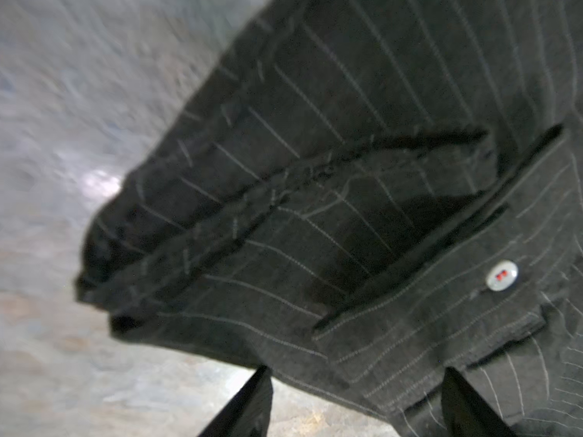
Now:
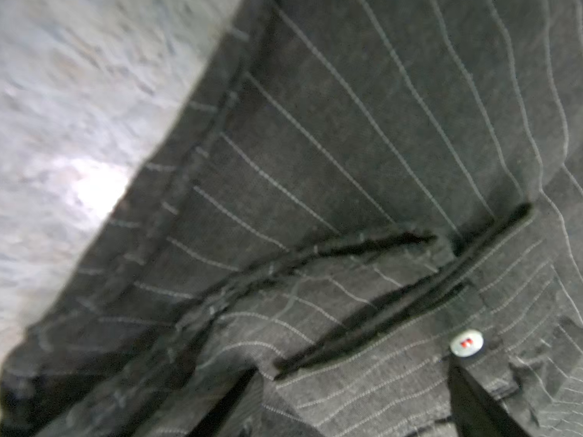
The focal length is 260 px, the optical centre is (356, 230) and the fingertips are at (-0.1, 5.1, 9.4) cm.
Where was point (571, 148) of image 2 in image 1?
[579, 87]
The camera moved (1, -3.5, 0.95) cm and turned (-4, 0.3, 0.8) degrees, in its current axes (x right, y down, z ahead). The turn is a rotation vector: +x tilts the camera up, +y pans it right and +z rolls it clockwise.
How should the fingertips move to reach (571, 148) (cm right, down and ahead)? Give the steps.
In image 1: (579, 87)
Lens distortion: small
Without the rotation = (579, 87) rotated by (4, -0.3, -0.8) degrees = (584, 60)
Disparity in y = 60 - 148 = -88 px
Pixels from centre = 60 - 230 = -170 px
Depth = (focal length * move down - pixels from centre * move ahead) / disparity = (260 * (-3.5) - (-170) * 0.95) / (-88) = (-910 - (-161.5)) / (-88) = -748.5 / (-88) = 8.5 cm
Right of the camera: about 7.1 cm
Down from the camera: about -2.5 cm
Offset = (right, down, depth) - fingertips = (7.1, -2.5, 8.5) - (-0.1, 5.1, 9.4) = (7.2, -7.6, -0.9) cm
Between the fingers? no
